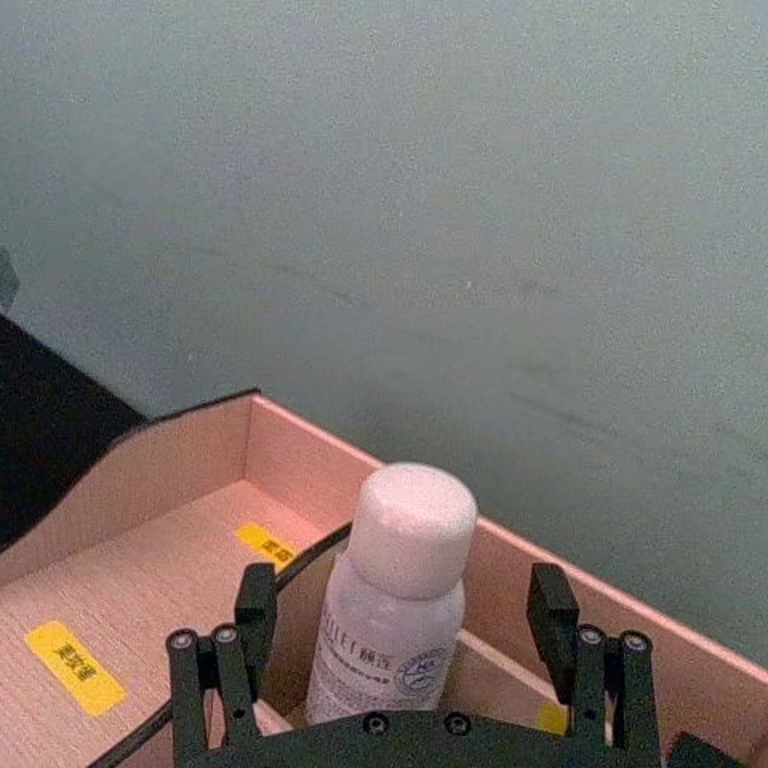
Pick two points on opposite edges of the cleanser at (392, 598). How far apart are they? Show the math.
Actual span: about 4.3 cm
Endpoints: (327, 588), (464, 610)
Apparent span = sqrt((464 - 327)^2 + (610 - 588)^2) = 139 px
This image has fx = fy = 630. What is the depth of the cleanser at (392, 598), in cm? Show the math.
Distance from the camera = focal length * actual span / apparent span = 630 * 4.3 / 139 = 19.5 cm
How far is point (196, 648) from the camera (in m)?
0.13
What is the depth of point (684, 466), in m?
0.29
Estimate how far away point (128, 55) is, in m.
0.48
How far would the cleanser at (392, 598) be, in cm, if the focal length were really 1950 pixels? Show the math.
Distance from the camera = focal length * actual span / apparent span = 1950 * 4.3 / 139 = 60.3 cm
